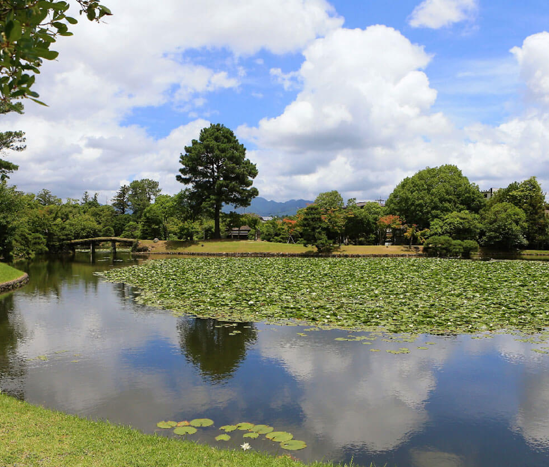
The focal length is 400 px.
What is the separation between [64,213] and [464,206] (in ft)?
179

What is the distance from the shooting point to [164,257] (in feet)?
138

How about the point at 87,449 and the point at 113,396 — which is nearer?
the point at 87,449

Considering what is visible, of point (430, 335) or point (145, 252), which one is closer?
point (430, 335)

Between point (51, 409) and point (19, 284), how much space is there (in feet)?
61.9

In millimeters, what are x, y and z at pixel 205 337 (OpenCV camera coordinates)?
(-1945, 2915, 11187)

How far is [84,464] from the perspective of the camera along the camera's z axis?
4.20 metres

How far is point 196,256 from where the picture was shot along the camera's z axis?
43920mm

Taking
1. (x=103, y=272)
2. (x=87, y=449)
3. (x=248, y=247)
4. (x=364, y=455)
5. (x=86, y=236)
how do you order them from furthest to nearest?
(x=86, y=236) > (x=248, y=247) > (x=103, y=272) > (x=364, y=455) > (x=87, y=449)

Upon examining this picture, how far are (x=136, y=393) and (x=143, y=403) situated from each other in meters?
0.47

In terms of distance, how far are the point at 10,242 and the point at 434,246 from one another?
1524 inches

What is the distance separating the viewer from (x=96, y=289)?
2100 cm

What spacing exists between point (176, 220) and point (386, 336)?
173 feet

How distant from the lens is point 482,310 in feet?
45.2

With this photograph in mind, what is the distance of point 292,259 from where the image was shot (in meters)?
35.1

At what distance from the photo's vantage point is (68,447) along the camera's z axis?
4.60 m

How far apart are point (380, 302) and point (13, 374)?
1164 centimetres

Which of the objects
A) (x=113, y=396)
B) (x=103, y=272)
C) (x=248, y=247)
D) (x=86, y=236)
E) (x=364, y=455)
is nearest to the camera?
(x=364, y=455)

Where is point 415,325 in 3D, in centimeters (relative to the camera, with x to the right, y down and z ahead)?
(422, 277, 1206)

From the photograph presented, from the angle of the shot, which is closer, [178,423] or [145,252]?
[178,423]

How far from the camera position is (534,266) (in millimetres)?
27808

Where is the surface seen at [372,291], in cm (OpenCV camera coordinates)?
(417, 249, 1721)

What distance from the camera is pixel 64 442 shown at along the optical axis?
4742 millimetres
